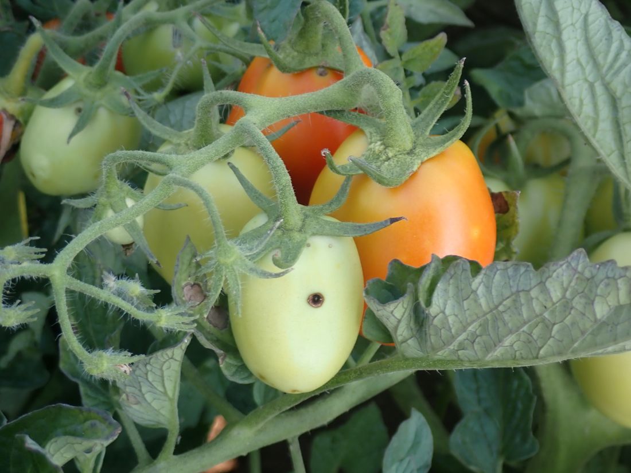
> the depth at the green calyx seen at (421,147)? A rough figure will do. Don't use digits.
thirty-two centimetres
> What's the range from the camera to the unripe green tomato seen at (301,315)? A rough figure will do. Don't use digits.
thirty-one centimetres
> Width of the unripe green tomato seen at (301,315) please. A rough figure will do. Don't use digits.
three centimetres
